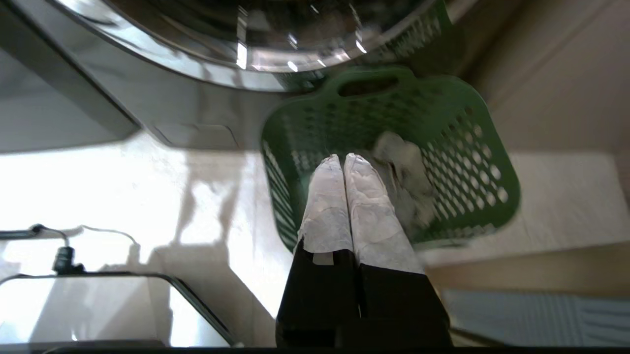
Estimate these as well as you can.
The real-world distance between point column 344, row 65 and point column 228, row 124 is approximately 30.4cm.
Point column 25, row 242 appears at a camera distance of 72.5cm.
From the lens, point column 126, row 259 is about 72.8cm away.
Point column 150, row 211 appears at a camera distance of 76.3cm.
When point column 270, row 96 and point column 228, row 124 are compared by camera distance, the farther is point column 228, row 124.
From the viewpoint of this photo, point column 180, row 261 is 73.2cm away.
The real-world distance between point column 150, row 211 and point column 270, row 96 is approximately 43.3cm.
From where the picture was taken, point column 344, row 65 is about 48.7cm away.
